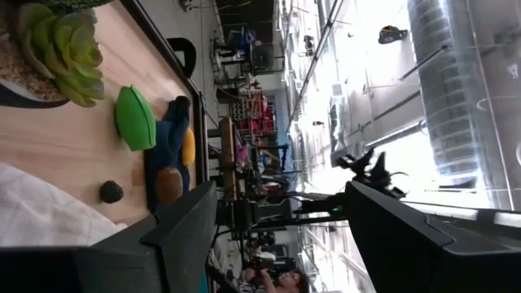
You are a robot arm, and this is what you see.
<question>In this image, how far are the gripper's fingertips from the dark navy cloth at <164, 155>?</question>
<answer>approx. 40 cm</answer>
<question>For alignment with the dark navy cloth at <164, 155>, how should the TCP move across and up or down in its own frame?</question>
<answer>left: 18 cm, down: 11 cm</answer>
